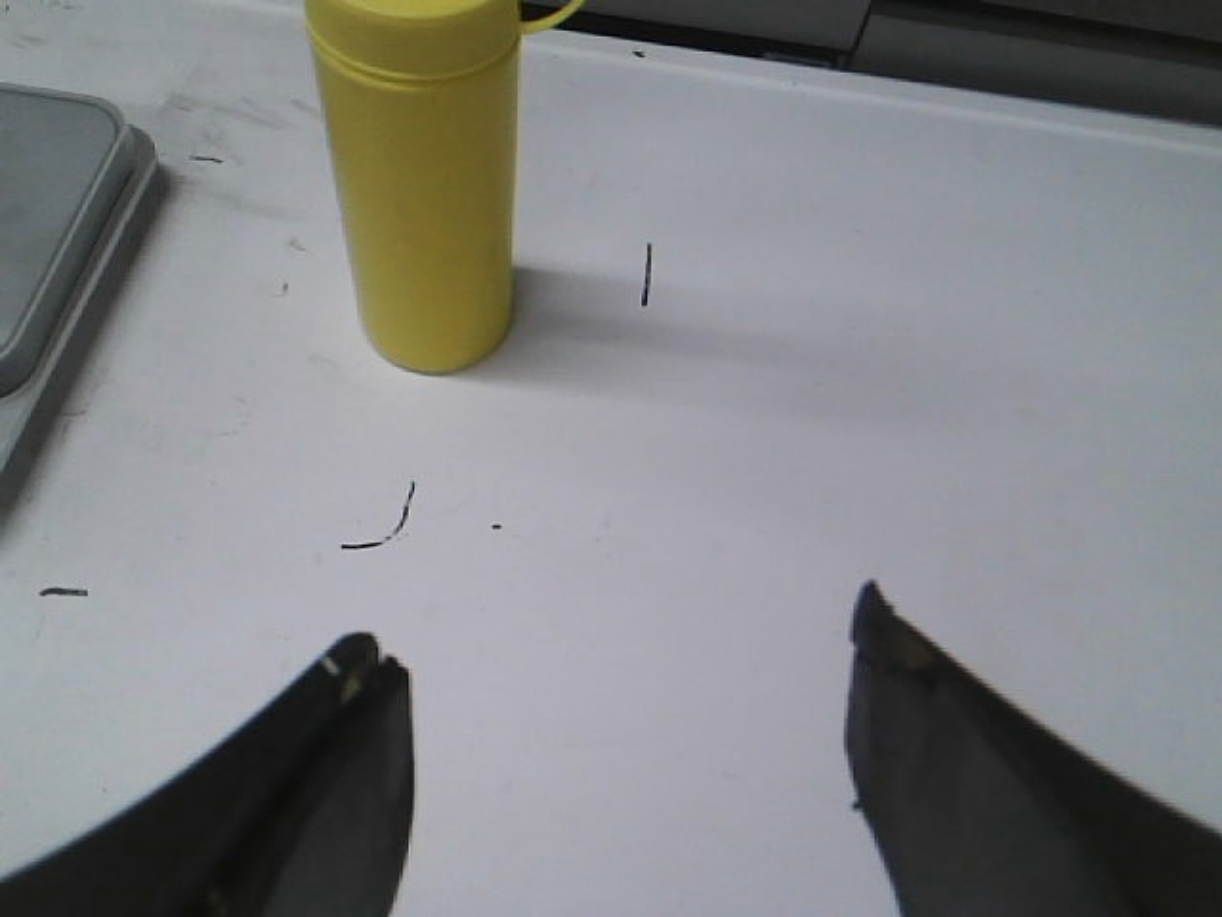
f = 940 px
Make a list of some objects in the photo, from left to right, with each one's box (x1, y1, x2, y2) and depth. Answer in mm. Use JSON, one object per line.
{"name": "gray metal tray", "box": [0, 84, 157, 466], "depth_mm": 373}
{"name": "yellow cylindrical container", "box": [306, 0, 582, 373], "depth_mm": 271}

